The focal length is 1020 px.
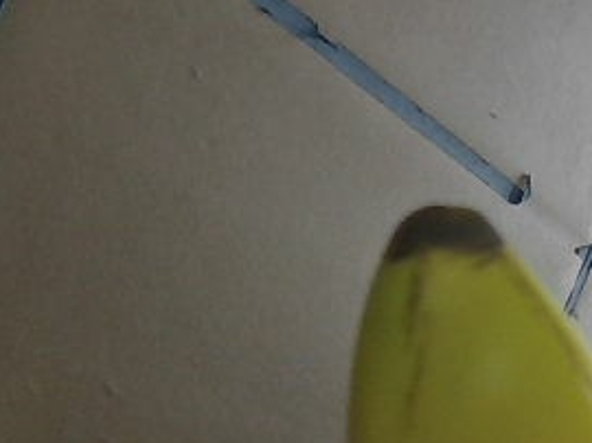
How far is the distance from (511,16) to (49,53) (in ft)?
0.831

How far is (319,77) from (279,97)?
0.022 metres

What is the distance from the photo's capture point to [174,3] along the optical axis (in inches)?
15.31

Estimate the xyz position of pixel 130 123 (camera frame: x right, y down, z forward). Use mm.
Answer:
(-60, -36, 388)

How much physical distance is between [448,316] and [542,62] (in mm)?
421

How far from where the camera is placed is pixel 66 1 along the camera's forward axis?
14.24 inches

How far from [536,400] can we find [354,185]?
333 mm

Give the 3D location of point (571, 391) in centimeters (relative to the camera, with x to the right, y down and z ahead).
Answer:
(3.9, 2.4, 14.1)

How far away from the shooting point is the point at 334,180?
1.510 ft

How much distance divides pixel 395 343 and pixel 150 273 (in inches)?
10.53

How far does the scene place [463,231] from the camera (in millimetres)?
169

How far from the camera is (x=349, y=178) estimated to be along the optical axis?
0.467 meters

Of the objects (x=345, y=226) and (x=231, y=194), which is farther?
(x=345, y=226)

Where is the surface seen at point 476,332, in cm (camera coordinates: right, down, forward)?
(2.6, 1.6, 14.5)

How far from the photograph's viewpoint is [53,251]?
37.9 centimetres

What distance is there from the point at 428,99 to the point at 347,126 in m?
0.054

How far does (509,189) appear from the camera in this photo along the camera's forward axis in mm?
547

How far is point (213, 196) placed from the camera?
16.53 inches

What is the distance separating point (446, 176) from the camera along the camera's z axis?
510 millimetres
